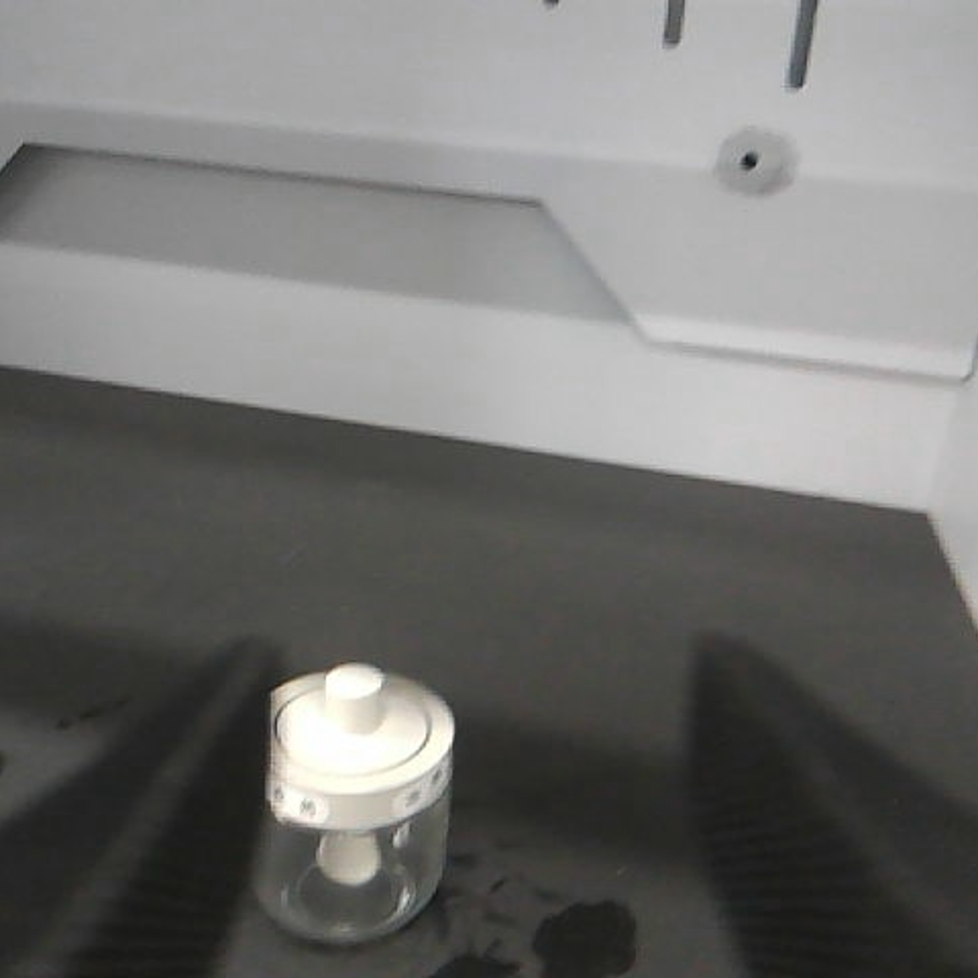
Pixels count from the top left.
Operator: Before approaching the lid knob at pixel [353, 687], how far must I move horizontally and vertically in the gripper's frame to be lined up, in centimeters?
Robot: left: 5.0cm, then down: 15.7cm
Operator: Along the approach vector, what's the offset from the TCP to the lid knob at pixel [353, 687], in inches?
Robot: 9.4in
